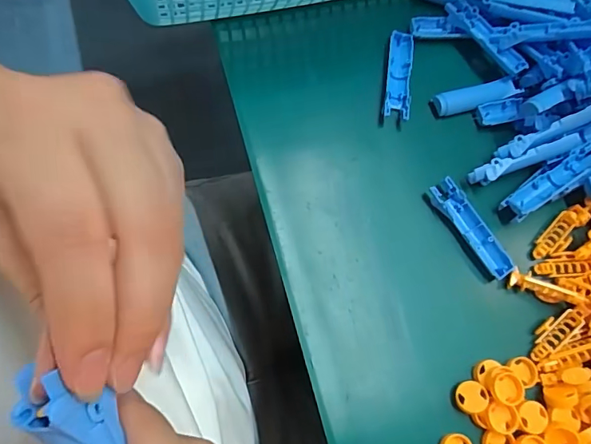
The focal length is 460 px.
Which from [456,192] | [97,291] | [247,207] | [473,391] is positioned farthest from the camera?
[247,207]

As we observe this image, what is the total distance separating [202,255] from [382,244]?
0.190 m

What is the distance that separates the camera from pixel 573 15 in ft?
1.131

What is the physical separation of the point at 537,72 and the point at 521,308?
0.594ft

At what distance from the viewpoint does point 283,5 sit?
35.3cm

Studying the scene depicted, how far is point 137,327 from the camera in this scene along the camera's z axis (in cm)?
13.0

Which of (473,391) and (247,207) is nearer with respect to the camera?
(473,391)

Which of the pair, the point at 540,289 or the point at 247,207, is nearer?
the point at 540,289

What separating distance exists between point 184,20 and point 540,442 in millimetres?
373

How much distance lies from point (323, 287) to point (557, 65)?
235 mm

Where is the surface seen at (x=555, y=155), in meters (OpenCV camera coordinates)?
(0.188, -0.048, 0.332)

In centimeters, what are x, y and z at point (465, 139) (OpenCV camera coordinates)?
(13.0, -6.3, 35.3)

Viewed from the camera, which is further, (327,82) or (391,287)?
(327,82)

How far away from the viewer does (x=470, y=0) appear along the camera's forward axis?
1.203 ft

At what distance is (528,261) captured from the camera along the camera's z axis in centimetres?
33.4

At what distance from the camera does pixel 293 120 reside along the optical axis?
341 mm

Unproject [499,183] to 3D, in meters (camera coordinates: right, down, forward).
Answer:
(0.153, -0.029, 0.345)

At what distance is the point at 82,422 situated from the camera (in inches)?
5.09

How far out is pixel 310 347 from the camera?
29.4cm

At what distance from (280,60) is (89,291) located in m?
0.276

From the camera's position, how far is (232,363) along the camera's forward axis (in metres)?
0.367

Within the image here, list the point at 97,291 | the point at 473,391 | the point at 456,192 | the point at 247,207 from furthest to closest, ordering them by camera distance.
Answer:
the point at 247,207 → the point at 456,192 → the point at 473,391 → the point at 97,291

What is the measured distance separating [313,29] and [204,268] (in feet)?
0.755
